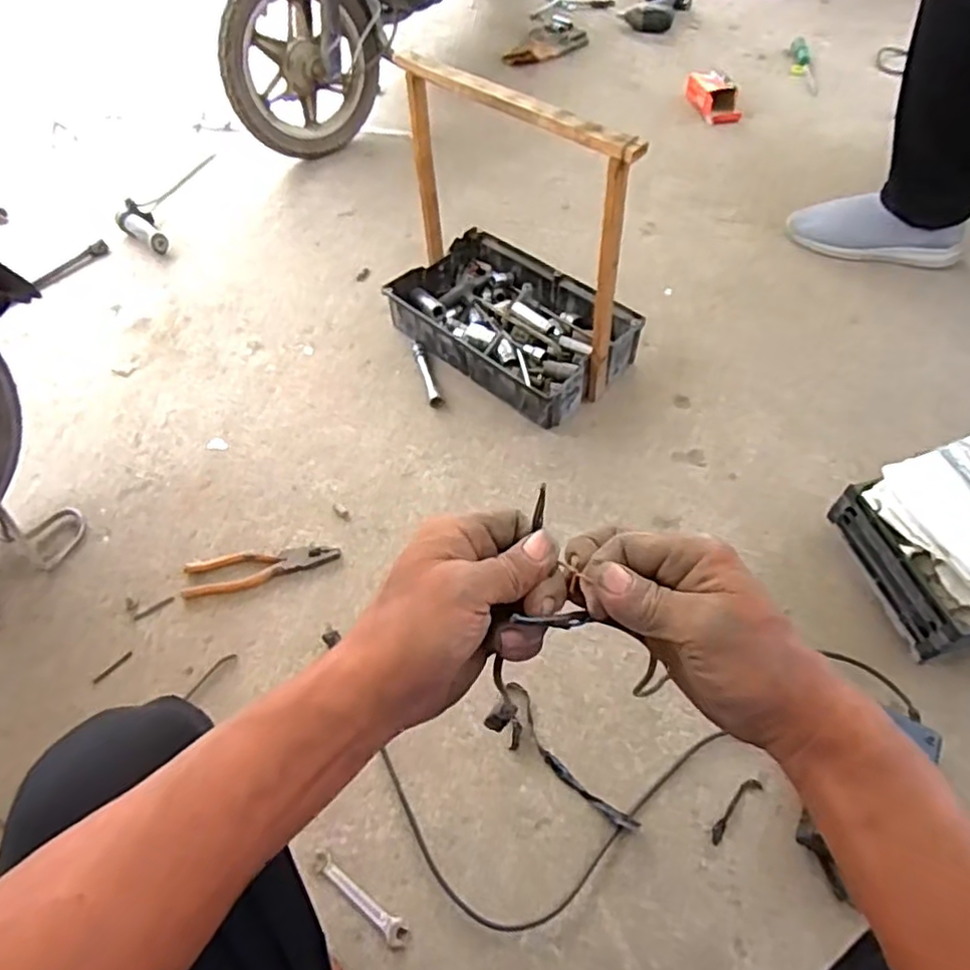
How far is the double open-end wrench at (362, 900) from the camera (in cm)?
64.6
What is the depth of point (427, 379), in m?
1.024
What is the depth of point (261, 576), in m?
0.846
